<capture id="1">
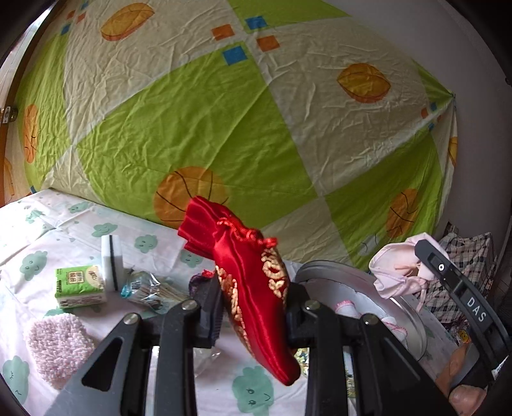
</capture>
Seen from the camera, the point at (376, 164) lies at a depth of 36.7 cm.
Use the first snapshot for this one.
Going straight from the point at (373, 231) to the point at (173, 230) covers 49.7 cm.
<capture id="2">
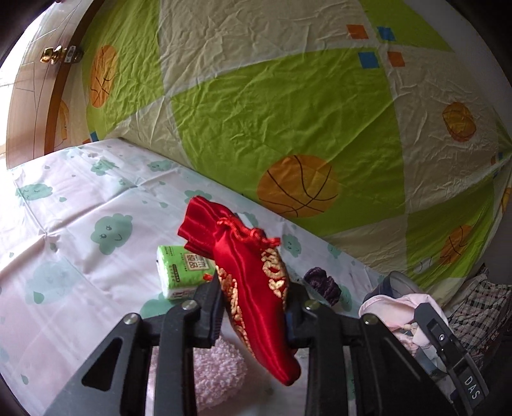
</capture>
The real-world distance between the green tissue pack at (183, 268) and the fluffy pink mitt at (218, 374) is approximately 9.5 cm.
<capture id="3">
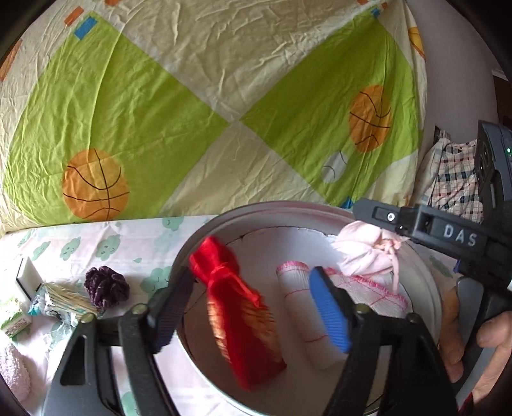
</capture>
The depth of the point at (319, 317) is 13.8 cm.
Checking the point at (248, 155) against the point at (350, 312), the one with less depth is the point at (350, 312).
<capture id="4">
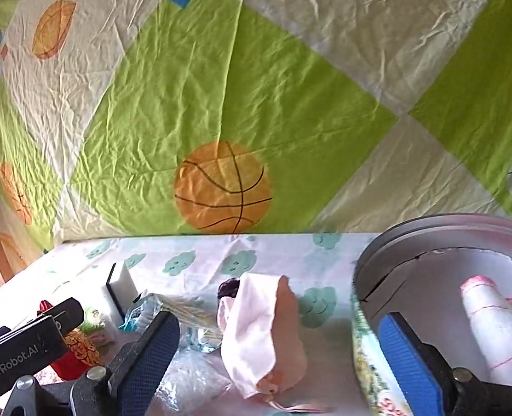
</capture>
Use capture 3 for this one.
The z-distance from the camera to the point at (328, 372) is 11.1 cm.
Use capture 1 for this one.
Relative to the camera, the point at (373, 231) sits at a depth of 45.2 cm.
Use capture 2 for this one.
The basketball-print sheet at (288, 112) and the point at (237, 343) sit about 33.3 cm from each other.
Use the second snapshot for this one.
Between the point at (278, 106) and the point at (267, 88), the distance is 3.7 cm.
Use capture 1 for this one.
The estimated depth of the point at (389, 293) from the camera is 17.0 cm.
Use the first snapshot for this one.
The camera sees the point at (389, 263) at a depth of 18.3 cm.
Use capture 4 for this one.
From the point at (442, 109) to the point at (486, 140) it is 8.6 cm.
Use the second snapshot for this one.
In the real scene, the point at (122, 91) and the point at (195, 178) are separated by 28.3 cm, point to point.
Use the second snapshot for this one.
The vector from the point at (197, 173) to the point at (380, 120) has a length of 38.0 cm.
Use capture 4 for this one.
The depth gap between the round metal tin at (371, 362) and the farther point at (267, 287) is 7.5 cm.
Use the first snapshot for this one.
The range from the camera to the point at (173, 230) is 39.2 cm.
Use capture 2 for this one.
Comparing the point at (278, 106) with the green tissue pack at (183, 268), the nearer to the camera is the green tissue pack at (183, 268).
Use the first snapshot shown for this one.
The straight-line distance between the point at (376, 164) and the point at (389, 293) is 31.5 cm.
